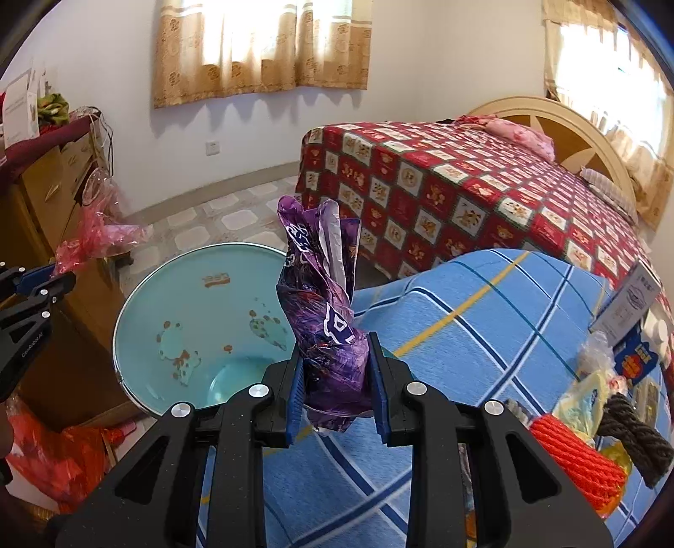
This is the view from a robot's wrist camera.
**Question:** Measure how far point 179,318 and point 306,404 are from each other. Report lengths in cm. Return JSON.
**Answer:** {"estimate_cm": 28.7}

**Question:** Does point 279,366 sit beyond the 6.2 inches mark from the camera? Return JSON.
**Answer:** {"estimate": false}

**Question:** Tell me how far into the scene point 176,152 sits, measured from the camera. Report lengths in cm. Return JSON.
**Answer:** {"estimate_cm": 122.6}

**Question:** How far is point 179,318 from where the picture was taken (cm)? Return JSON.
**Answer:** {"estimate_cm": 30.6}

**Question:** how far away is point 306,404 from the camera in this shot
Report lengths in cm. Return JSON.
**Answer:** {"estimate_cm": 9.7}

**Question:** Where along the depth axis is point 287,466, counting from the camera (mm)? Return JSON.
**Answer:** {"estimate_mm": 143}

